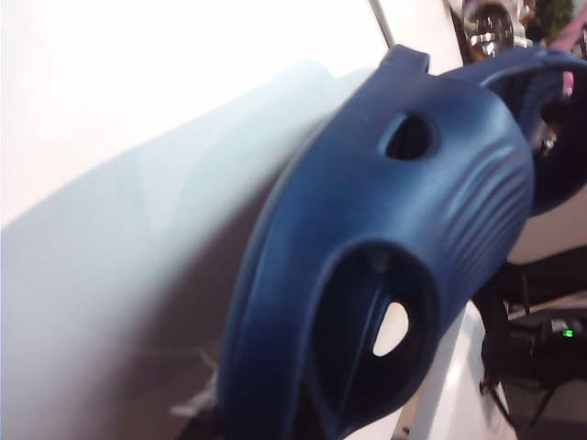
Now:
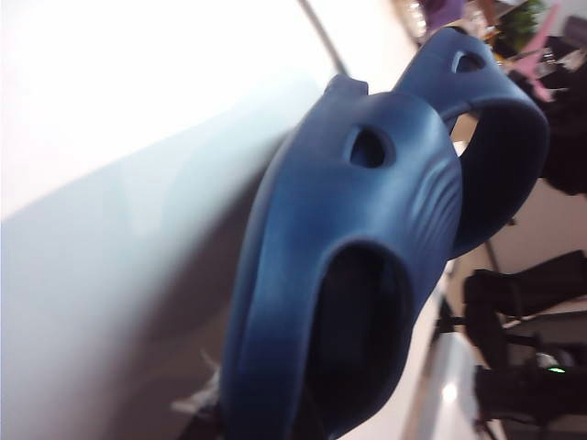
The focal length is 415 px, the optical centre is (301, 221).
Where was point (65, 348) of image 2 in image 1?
[134, 230]
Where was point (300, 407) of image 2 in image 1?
on the gripper
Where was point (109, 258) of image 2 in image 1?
[171, 157]
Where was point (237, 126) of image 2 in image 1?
[284, 58]
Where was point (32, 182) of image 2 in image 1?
[107, 72]
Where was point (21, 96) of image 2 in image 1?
out of view
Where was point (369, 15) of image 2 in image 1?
out of view
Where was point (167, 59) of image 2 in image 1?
out of view
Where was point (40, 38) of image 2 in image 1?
out of view
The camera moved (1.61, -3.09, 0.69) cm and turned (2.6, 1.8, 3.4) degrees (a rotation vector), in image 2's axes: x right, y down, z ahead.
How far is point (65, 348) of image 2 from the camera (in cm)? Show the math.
Same point in image 1: (134, 230)
Lens distortion: small
With the camera's turn undone = (134, 230) rotated by (-2.6, -1.8, -3.4) degrees = (120, 260)
Shift in y = 260 - 348 = -88 px
Pixels from centre = 260 - 221 = 39 px
Depth = (focal length * move down - pixels from centre * move ahead) / shift = (415 * (-3.09) - 39 * 0.69) / (-88) = (-1282.35 - 26.91) / (-88) = -1309.26 / (-88) = 14.9 cm
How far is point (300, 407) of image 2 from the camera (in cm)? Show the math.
Same point in image 1: it moves with the camera, so can't triangulate
Depth by eye: about 8.3 cm
